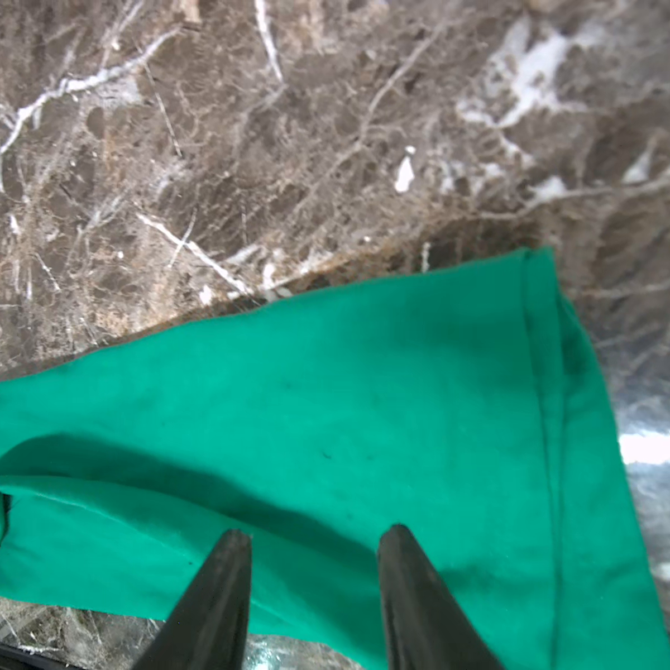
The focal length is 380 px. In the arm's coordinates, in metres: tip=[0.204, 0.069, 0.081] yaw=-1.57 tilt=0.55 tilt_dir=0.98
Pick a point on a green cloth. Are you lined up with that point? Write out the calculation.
Green cloth: at (333, 415)
Spot straight below the gripper: (390, 442)
Gap right in the picture ≈ -0.025 m
Gap up in the picture ≈ 0.007 m
Picture right, in the arm's axes = (cos(yaw), sin(yaw)) = (cos(-1.57), sin(-1.57)) = (0.001, -1.000)
Picture up, in the arm's axes = (-sin(yaw), cos(yaw)) = (1.000, 0.001)
Move = gap right × picture right + gap up × picture up = -0.025 × (0.001, -1.000) + 0.007 × (1.000, 0.001) = (0.007, 0.025) m
Target = tip + move = (0.204, 0.069) + (0.007, 0.025) = (0.211, 0.094) m
Distance to move = √(0.007² + 0.025²) = 0.026 m
Lined up (within 0.02 m)? 0.026 ≥ 0.02, so no
